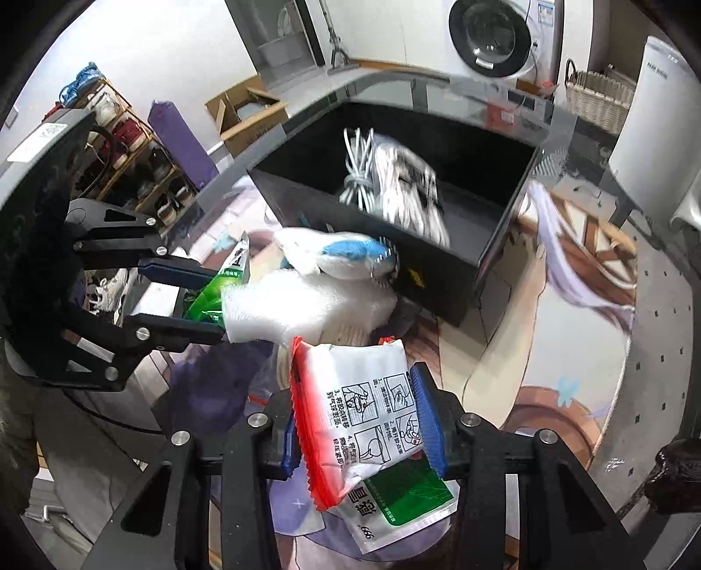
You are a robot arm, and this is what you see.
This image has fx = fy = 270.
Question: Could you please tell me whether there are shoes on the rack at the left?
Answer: Yes, there are.

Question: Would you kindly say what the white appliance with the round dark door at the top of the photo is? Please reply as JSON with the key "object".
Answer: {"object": "washing machine"}

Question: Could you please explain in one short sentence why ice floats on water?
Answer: Ice floats because it is less dense than liquid water.

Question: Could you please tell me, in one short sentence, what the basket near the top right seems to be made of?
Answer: It seems to be made of woven wicker.

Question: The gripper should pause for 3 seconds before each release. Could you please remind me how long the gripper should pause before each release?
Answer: 3 seconds

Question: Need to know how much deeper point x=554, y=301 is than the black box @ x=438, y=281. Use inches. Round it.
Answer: The difference in camera distance, point x=554, y=301 minus the black box @ x=438, y=281, is 1 inch.

